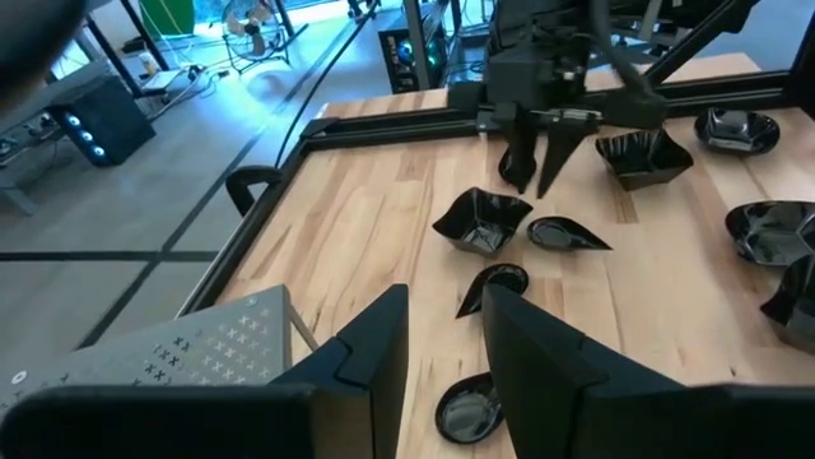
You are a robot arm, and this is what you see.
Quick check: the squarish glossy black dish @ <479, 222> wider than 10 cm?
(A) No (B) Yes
A
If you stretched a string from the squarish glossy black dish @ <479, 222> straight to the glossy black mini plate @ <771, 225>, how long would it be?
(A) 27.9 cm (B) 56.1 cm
A
